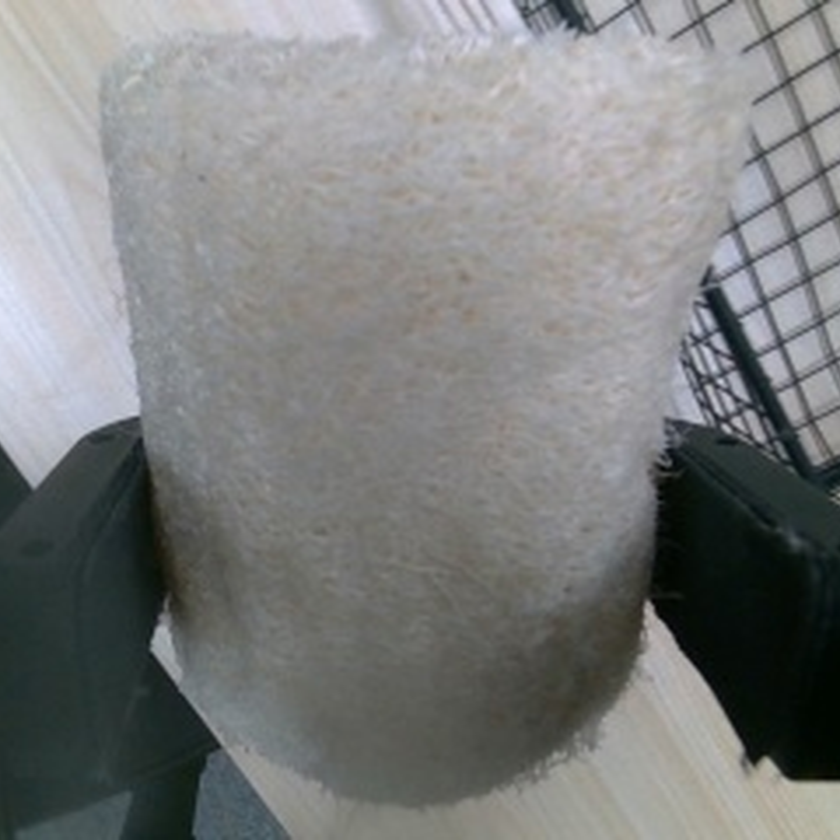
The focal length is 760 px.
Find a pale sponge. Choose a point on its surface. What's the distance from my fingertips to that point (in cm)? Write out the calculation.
Where the fingertips would meet: at (395, 463), depth ≈ 11.2 cm
Pale sponge: at (421, 215), depth ≈ 5.7 cm
Forward = object depth - fingertip depth = 5.7 - 11.2 = -5.5 cm
Right of the fingertips ≈ -0.2 cm
Down from the fingertips ≈ -2.2 cm
Straight-line distance = √(forward² + right² + down²) = √((-5.5)² + (-0.2)² + (-2.2)²) = 5.9 cm
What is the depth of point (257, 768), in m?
0.272
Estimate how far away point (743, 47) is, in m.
0.203
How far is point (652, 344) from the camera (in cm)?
6.6
